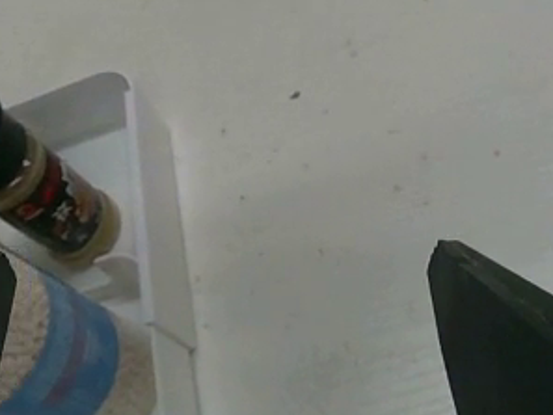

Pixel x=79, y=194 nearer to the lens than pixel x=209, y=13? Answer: yes
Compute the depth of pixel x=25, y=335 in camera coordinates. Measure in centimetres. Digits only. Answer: 22.7
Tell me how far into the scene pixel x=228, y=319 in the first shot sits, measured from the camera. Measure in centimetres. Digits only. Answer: 32.5
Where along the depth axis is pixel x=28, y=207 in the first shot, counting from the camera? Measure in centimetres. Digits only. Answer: 30.5
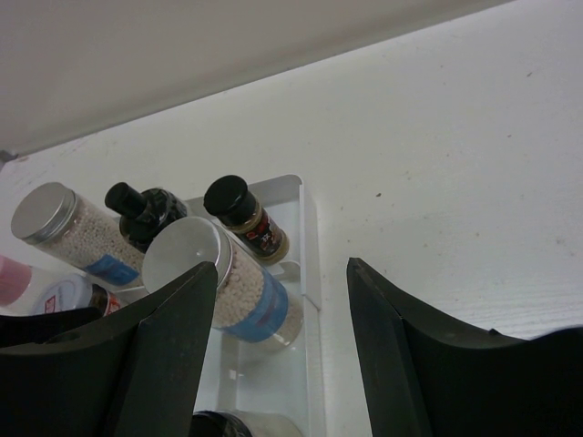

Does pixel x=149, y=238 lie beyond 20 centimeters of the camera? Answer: yes
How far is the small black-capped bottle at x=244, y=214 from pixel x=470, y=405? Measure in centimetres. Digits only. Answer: 26.3
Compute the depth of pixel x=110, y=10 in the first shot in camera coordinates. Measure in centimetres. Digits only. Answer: 43.4
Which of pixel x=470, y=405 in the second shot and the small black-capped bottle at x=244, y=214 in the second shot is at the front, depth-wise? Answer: pixel x=470, y=405 in the second shot
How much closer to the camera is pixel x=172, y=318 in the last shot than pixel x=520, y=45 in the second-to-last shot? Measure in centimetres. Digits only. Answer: 24.4
